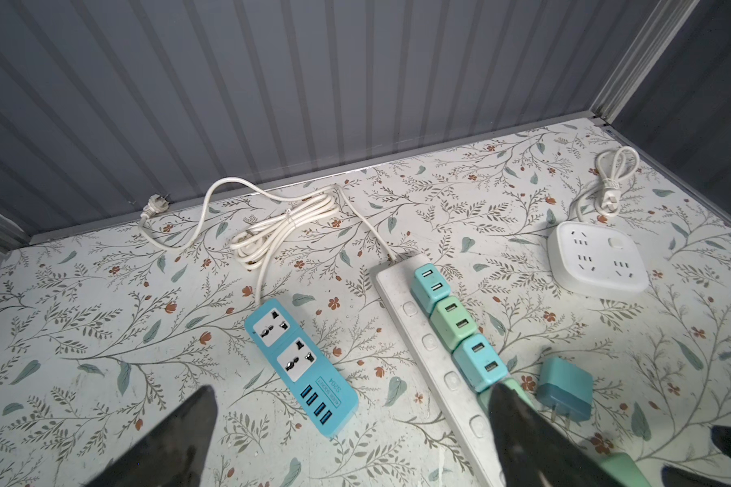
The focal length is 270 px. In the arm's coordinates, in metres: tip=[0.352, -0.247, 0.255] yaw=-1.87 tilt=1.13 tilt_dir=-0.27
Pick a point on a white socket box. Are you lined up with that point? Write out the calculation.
White socket box: pixel (597, 257)
Going straight down, the gripper lands at: (361, 448)
Error right in the image: about 0.316 m
Error up in the image: about 0.187 m
Image right, in the arm's axes = (cos(yaw), sin(yaw)) = (cos(-1.87), sin(-1.87)) = (-0.295, -0.956)
Image up, in the arm's axes = (-sin(yaw), cos(yaw)) = (0.956, -0.295)
Move = error right * image right + error up * image up = 0.316 * (-0.295, -0.956) + 0.187 * (0.956, -0.295) = (0.086, -0.357) m
New position = tip + move = (0.352, -0.247) + (0.086, -0.357) = (0.438, -0.604) m
Length of the move = sqrt(0.086^2 + (-0.357)^2) = 0.367 m
Lined up (within 0.02 m)? 0.367 >= 0.02, so no
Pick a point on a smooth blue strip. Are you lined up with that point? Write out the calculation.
Smooth blue strip: pixel (301, 363)
Going straight down, the gripper lands at: (361, 448)
Error right in the image: about -0.064 m
Error up in the image: about 0.072 m
Image right, in the arm's axes = (cos(yaw), sin(yaw)) = (cos(-1.87), sin(-1.87)) = (-0.295, -0.956)
Image up, in the arm's axes = (-sin(yaw), cos(yaw)) = (0.956, -0.295)
Move = error right * image right + error up * image up = -0.064 * (-0.295, -0.956) + 0.072 * (0.956, -0.295) = (0.088, 0.040) m
New position = tip + move = (0.352, -0.247) + (0.088, 0.040) = (0.440, -0.207) m
Length of the move = sqrt(0.088^2 + 0.040^2) = 0.097 m
Lined up (within 0.02 m)? 0.097 >= 0.02, so no
